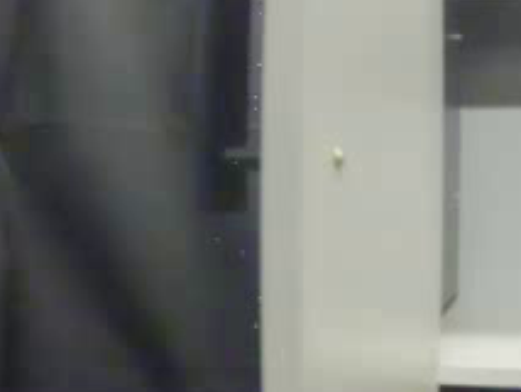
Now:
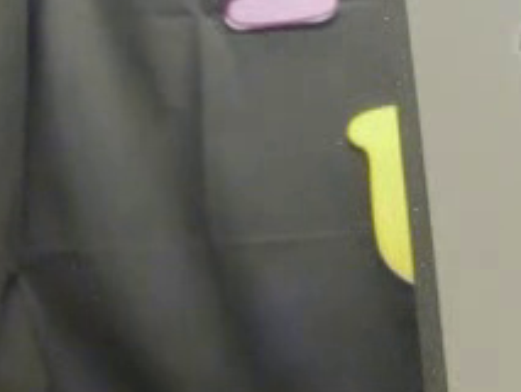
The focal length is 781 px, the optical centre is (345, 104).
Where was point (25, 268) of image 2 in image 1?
[0, 137]
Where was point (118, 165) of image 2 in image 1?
[110, 41]
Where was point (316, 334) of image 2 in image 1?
hidden
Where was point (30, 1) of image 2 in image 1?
out of view
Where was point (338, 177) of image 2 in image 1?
hidden
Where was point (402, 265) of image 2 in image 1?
hidden
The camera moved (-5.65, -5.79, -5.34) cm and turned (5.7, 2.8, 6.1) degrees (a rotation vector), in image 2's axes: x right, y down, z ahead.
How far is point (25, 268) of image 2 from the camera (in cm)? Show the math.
In image 1: (0, 137)
Lens distortion: too large to triangulate
Estimated depth ≈ 108.4 cm
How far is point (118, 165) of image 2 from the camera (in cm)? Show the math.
In image 1: (110, 41)
Lens distortion: too large to triangulate
Estimated depth ≈ 112.6 cm
